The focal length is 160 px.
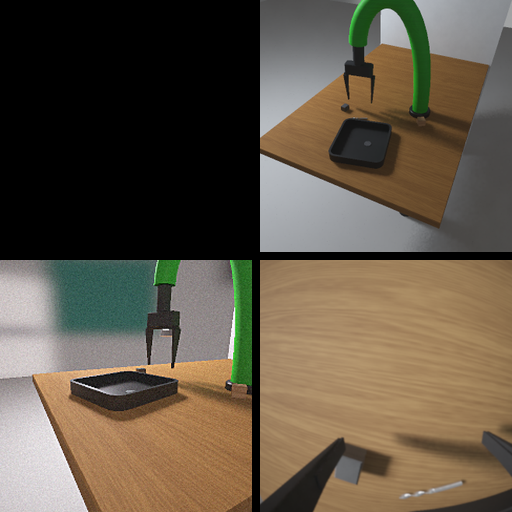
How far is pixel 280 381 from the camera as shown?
0.460 ft

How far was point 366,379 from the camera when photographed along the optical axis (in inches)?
5.19

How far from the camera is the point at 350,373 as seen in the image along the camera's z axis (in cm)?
13.2

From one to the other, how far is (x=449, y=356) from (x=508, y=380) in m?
0.067

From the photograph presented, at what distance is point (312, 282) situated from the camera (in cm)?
12.3

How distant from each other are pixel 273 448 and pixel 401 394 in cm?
17.1

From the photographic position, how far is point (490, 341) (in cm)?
11.7

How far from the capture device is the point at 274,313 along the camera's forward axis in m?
0.131

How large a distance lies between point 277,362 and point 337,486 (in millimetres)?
149

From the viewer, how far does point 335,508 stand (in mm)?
162

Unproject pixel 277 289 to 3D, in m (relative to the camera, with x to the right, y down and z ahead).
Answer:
(-0.125, -0.105, 0.127)

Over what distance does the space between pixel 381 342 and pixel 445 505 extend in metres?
0.199

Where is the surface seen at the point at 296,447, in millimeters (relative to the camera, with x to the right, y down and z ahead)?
(-102, 67, 150)

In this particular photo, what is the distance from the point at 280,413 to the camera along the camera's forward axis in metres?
0.146

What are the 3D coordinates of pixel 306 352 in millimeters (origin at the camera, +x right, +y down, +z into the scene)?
(-73, -31, 133)

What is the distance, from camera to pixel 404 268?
0.374 feet

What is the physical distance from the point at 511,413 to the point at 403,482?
0.437ft

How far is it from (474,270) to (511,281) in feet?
0.153
